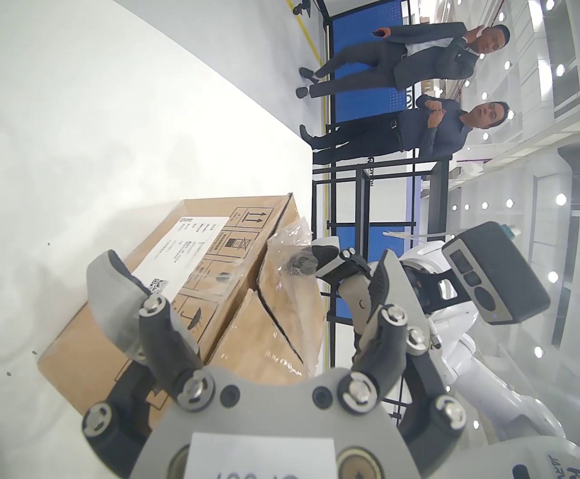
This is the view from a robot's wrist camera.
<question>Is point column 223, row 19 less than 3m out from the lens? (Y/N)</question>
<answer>Y</answer>
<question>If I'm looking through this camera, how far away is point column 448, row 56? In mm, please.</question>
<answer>1419mm</answer>
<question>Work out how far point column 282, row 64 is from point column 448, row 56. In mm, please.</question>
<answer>1310mm</answer>
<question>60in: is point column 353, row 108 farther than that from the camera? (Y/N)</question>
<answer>Y</answer>
